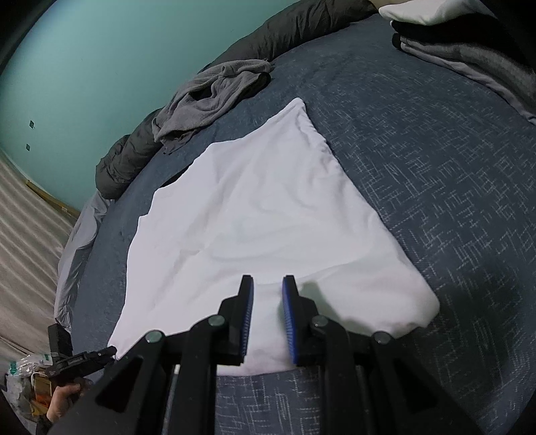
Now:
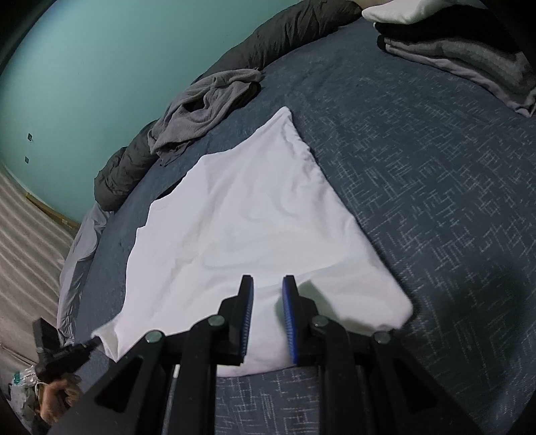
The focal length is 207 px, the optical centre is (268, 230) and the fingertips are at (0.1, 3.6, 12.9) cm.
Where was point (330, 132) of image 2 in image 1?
[346, 125]
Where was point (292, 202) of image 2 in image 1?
[310, 194]
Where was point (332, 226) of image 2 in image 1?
[354, 220]
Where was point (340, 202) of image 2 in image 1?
[361, 196]
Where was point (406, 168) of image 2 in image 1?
[426, 167]
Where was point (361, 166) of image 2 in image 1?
[380, 161]
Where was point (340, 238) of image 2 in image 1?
[363, 233]
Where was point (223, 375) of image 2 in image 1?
[234, 374]
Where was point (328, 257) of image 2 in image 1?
[350, 252]
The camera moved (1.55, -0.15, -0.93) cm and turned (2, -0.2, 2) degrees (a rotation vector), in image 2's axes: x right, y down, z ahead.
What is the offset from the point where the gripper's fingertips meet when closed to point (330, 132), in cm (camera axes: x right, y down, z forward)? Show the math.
In image 1: (346, 125)
Lens distortion: too large to triangulate
Depth by eye ≈ 24.1 cm
Right of the camera ≈ 8.1 cm
Down from the camera ≈ -12.9 cm
From the fingertips = (right, down, depth) − fingertips = (8.1, -12.9, 24.1) − (0.1, 3.6, 12.9) = (8.0, -16.5, 11.2) cm
Is that point where the fingertips would close? no
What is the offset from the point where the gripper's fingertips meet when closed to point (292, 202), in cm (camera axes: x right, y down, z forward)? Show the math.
In image 1: (310, 194)
Lens distortion: small
Without the rotation = (310, 194) rotated by (-2, 0.2, -2) degrees = (309, 200)
Shift in x = 309 − 292 = 17 px
Pixels from centre = 309 − 268 = 41 px
Depth = (focal length × move right − pixels from centre × move ahead) / shift = (207 × 1.55 − 41 × (-0.93)) / 17 = (320.85 − (-38.13)) / 17 = 358.98 / 17 = 21.1 cm
Right of the camera = (x − centre x) × depth / focal length = (292 − 268) × 21.1 / 207 = 2.4 cm
Down from the camera = (y − centre y) × depth / focal length = (202 − 230) × 21.1 / 207 = -2.9 cm
From the fingertips = (right, down, depth) − fingertips = (2.4, -2.9, 21.1) − (0.1, 3.6, 12.9) = (2.3, -6.5, 8.2) cm
Is that point where the fingertips would close? no
